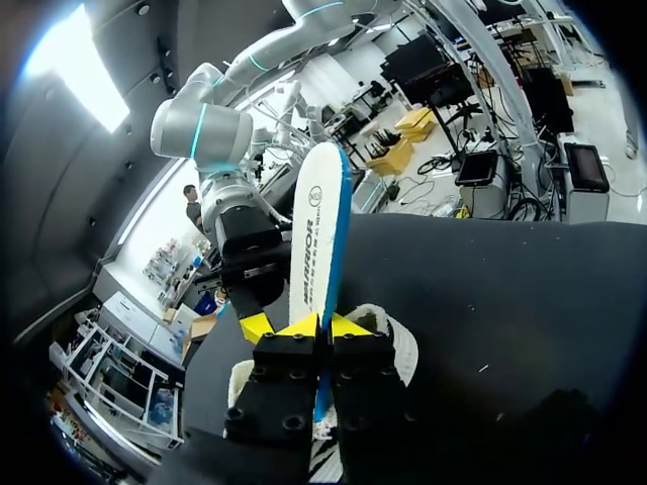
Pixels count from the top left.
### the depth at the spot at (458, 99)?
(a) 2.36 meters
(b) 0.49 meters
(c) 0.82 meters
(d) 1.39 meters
d

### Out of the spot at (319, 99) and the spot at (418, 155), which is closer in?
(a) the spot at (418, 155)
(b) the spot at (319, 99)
a

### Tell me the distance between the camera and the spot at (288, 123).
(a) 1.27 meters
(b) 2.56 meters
a

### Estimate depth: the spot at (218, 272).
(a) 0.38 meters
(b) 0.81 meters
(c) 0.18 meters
c

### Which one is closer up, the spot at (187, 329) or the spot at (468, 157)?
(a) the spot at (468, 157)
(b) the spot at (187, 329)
a

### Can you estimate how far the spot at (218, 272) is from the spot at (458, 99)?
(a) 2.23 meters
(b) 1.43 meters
a

